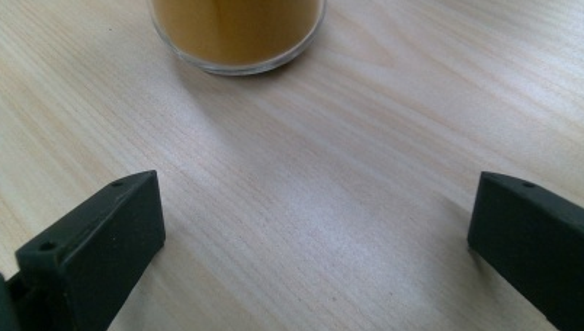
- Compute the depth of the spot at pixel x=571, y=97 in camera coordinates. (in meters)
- 0.161 m
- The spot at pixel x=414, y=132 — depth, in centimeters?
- 15.1 cm
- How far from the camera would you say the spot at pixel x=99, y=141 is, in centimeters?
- 14.8 cm
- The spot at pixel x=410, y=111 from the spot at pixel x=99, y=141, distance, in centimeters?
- 15.1 cm
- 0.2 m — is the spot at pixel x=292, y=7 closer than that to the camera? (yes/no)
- Yes
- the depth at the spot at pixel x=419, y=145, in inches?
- 5.8 in
